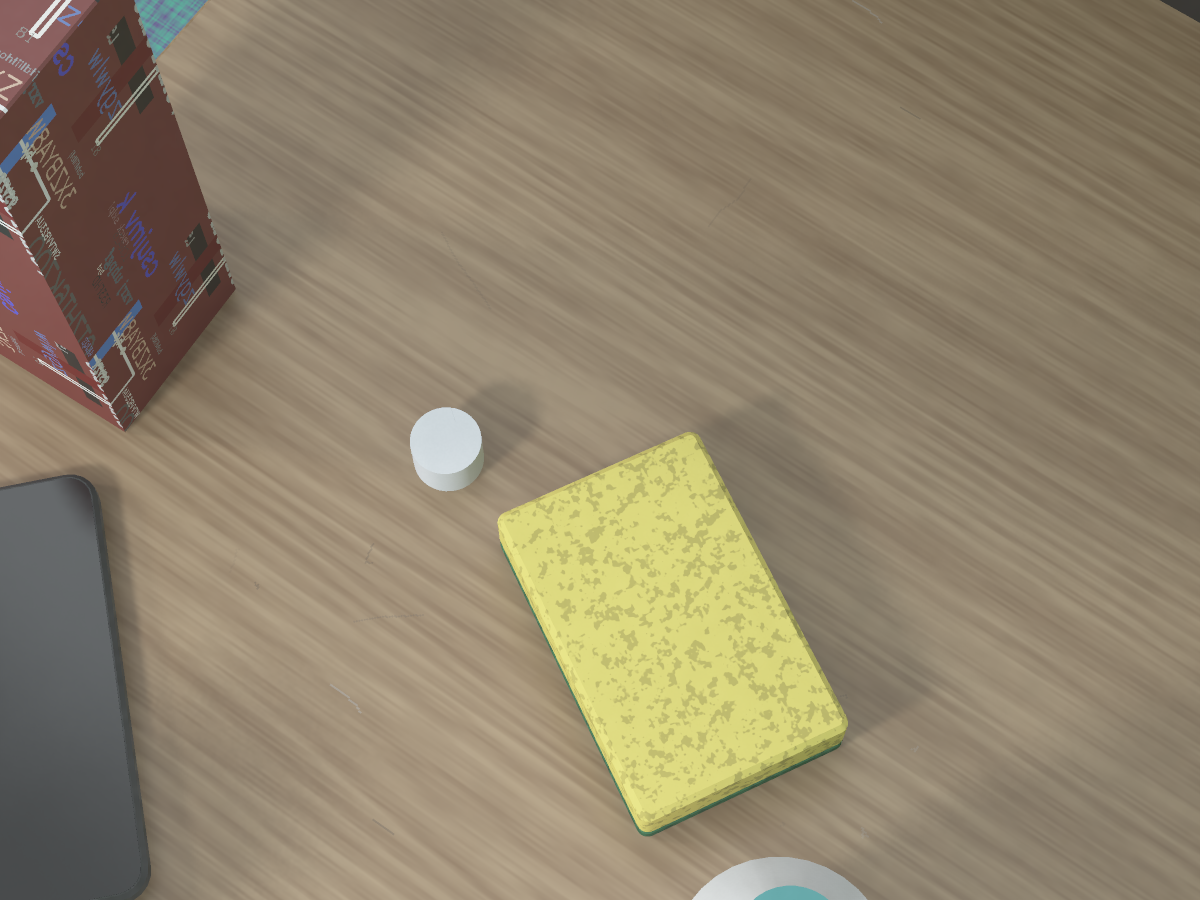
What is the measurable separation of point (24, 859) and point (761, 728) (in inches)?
9.38

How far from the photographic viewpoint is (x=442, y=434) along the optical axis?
0.789 metres

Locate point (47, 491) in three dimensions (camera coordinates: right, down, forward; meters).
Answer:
(-0.187, 0.014, 0.791)

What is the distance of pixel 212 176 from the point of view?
2.769ft

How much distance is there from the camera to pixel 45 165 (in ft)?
2.157

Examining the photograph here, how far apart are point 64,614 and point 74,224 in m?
0.149

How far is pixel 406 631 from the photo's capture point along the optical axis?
781mm

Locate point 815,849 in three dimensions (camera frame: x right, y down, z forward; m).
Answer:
(0.069, 0.129, 0.754)

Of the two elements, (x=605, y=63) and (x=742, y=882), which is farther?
(x=605, y=63)

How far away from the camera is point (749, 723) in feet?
2.438

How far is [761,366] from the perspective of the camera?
2.676ft

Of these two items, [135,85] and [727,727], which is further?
[727,727]

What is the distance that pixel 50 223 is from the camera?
2.225ft

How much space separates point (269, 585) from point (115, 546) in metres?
0.055

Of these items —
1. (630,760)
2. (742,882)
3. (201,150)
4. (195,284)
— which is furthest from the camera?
(201,150)

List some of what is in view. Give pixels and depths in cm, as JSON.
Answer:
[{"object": "sponge", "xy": [671, 633], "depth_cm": 75.4}]

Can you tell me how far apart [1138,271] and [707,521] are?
0.615 ft

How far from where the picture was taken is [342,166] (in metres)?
0.845
